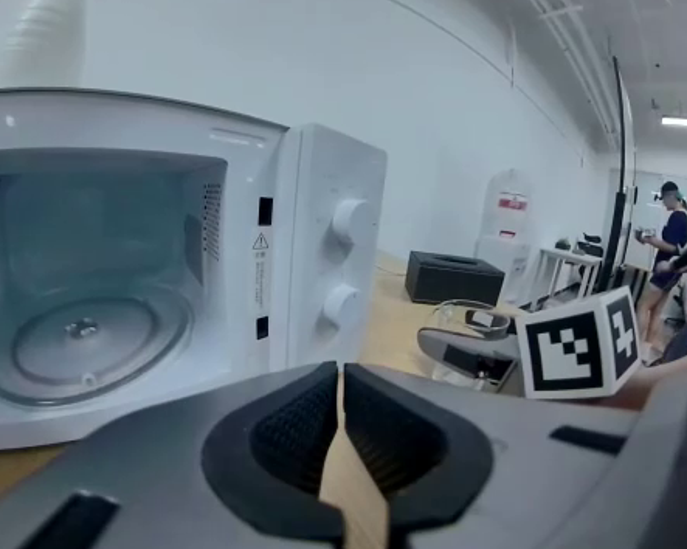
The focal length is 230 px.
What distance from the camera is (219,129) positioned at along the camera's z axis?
12.7 cm

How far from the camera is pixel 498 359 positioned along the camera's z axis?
0.574 ft

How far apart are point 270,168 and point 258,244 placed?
0.060 metres

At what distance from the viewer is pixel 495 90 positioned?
4.233ft

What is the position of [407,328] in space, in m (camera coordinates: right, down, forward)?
(0.113, 0.097, 0.411)

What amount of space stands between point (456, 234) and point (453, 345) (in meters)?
1.477

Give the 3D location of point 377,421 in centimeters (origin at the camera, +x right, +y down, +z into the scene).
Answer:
(1.3, 5.7, 8.5)

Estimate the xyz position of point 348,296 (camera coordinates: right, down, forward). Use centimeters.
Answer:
(0.4, 1.9, 20.0)

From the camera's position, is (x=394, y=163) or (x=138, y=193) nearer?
(x=138, y=193)

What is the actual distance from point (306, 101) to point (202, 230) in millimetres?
936

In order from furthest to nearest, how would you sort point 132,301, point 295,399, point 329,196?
point 132,301 > point 329,196 > point 295,399

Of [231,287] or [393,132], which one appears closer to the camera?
[231,287]

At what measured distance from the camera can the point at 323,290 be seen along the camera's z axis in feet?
0.650

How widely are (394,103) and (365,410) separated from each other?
1.330 metres

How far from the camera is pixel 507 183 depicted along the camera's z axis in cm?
139.5

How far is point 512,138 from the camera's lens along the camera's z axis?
1509 mm

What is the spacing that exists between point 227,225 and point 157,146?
0.231ft

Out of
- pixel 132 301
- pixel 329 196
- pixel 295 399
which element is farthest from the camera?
pixel 132 301

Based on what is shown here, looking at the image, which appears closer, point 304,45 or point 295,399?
point 295,399

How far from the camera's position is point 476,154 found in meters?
1.365

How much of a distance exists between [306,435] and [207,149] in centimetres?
16.7

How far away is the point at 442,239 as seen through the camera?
4.723 ft

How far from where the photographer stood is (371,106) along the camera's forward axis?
0.963 metres
